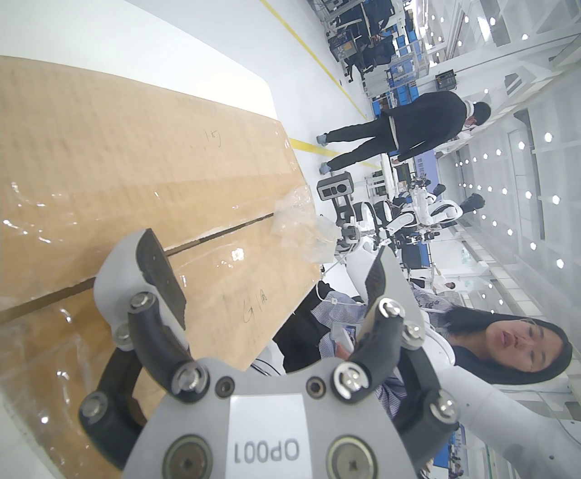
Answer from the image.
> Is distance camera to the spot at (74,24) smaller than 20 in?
yes
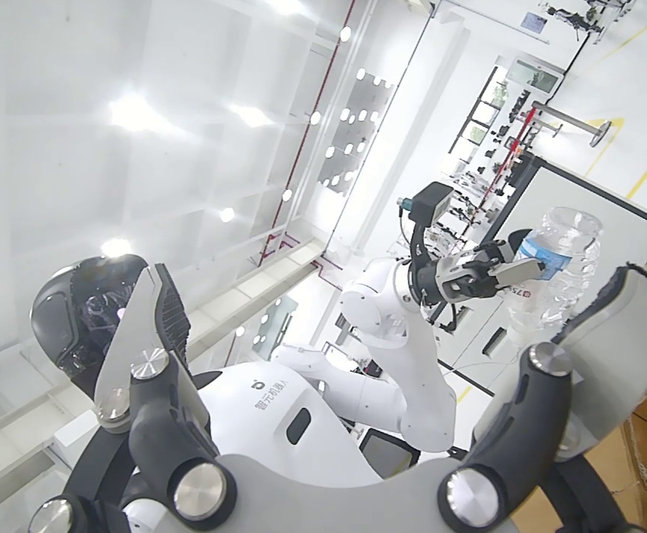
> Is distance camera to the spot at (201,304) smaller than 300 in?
yes
